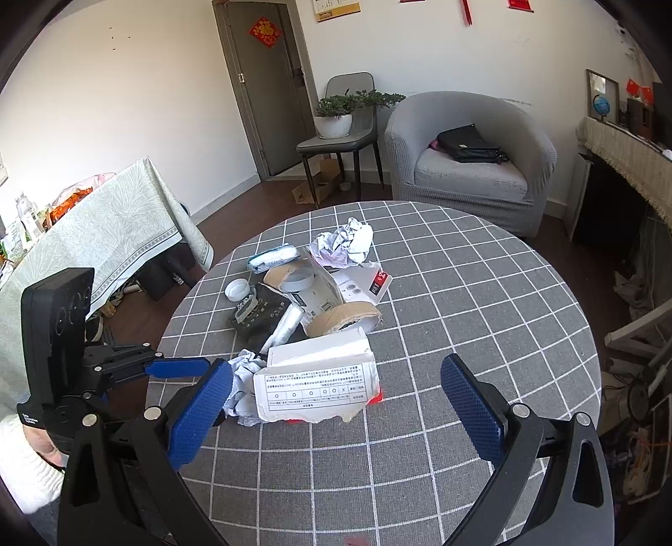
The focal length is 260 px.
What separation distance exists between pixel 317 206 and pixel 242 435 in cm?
156.1

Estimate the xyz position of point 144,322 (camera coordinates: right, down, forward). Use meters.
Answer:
(-1.047, 0.218, 1.119)

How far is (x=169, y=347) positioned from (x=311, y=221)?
10.68 inches

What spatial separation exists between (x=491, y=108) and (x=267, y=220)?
5.029 ft

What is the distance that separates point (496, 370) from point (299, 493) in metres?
0.177

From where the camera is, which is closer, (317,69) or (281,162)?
(317,69)

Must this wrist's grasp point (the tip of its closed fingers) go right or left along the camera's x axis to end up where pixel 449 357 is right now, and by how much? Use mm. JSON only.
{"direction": "right", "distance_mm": 48}

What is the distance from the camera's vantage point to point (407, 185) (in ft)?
3.224

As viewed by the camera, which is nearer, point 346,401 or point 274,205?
point 346,401

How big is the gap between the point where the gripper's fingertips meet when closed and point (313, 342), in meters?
0.062

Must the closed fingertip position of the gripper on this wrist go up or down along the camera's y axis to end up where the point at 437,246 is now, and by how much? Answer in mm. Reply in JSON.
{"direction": "up", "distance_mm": 81}

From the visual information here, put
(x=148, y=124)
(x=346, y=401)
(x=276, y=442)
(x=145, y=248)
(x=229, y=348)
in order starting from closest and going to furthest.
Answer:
(x=346, y=401) < (x=276, y=442) < (x=229, y=348) < (x=145, y=248) < (x=148, y=124)

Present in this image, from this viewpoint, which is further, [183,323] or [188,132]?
[188,132]

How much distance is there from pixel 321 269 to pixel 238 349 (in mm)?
115

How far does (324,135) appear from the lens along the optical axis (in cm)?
133.5

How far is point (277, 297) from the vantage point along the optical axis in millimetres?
229

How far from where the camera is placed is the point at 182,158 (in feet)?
5.366

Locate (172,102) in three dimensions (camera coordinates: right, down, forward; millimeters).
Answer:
(-1275, -1414, 1343)

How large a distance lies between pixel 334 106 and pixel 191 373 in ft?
4.440

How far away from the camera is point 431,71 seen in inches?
40.21

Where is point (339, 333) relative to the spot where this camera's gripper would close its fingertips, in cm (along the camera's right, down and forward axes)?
(0.2, 0.1, 6.4)

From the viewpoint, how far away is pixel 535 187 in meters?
0.726

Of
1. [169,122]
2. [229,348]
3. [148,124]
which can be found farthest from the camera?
[169,122]

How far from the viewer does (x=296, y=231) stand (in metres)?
0.381

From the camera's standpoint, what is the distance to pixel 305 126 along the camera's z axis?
248.8cm

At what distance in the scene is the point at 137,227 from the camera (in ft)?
1.874

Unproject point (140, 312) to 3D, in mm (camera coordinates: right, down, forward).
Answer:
(-1148, 174, 1192)
